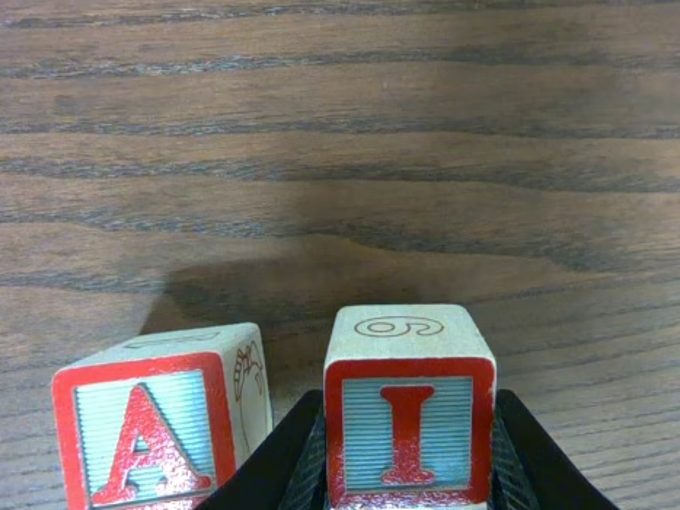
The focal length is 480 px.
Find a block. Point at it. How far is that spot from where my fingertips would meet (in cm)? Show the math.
Where the fingertips would meet: at (400, 415), depth ≈ 9.5 cm
Block: at (409, 363), depth ≈ 8.0 cm
Forward = object depth − fingertip depth = 8.0 − 9.5 = -1.5 cm
Right of the fingertips ≈ 0.2 cm
Down from the fingertips ≈ -1.4 cm
Total distance = √(forward² + right² + down²) = √((-1.5)² + 0.2² + (-1.4)²) = 2.1 cm
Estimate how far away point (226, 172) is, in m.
0.112
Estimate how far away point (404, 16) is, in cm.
11.6
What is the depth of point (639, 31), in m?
0.121
